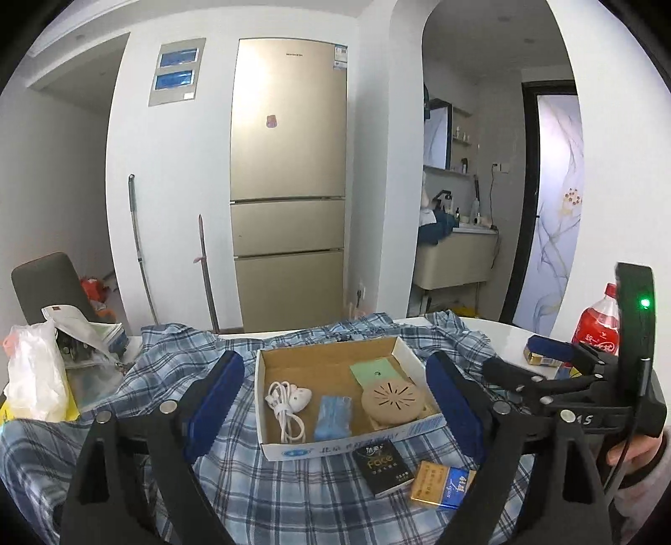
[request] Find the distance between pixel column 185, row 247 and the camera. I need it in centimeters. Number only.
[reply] 142.7
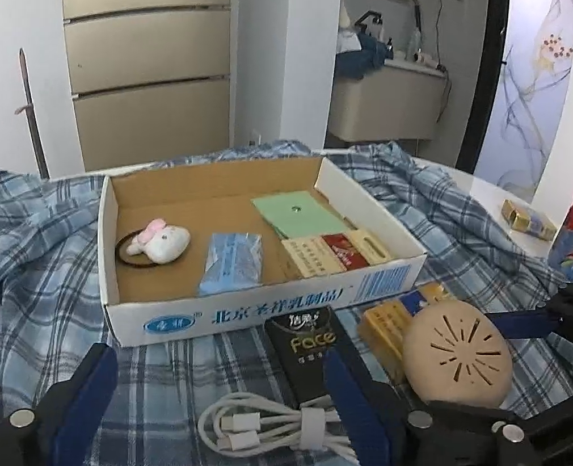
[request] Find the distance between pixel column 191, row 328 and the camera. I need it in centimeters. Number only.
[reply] 20.7
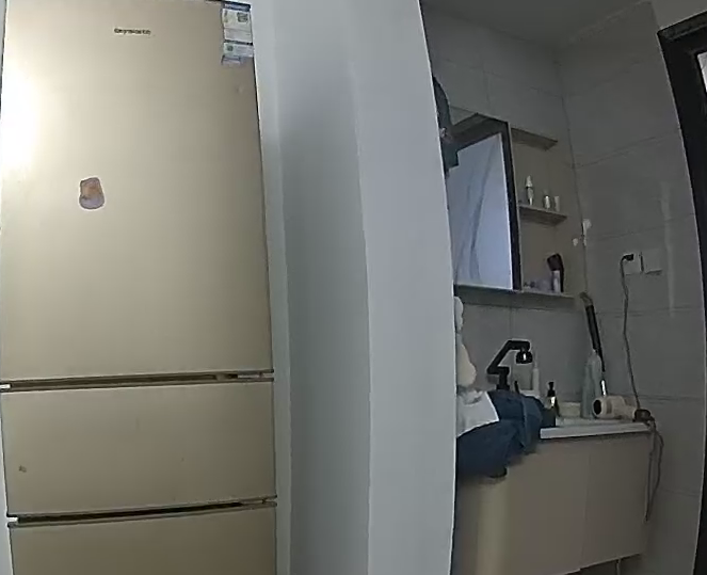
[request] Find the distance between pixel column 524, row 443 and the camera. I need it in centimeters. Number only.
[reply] 155.9
